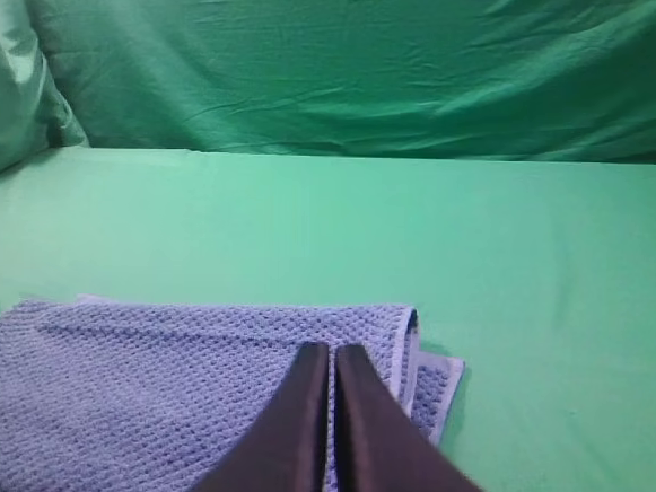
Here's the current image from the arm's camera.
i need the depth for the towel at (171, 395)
49.2cm
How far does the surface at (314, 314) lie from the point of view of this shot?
55.2cm
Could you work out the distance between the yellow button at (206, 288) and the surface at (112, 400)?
The camera can't see the yellow button from here.
